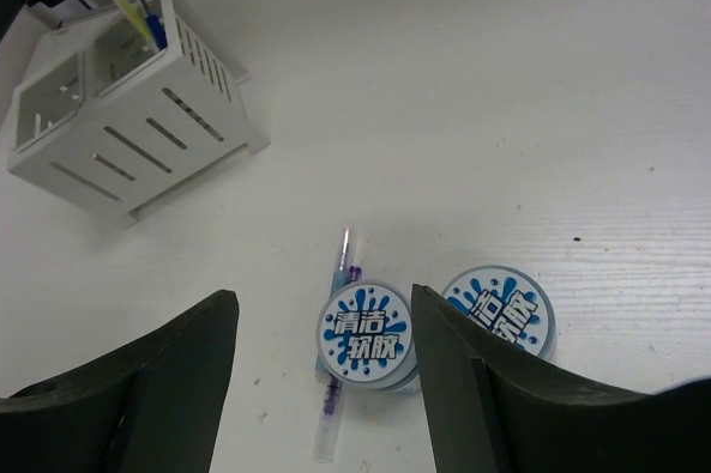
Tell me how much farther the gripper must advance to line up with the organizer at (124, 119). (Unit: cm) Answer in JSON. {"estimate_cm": 24.5}
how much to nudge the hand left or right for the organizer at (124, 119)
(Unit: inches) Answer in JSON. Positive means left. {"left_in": 6.8}
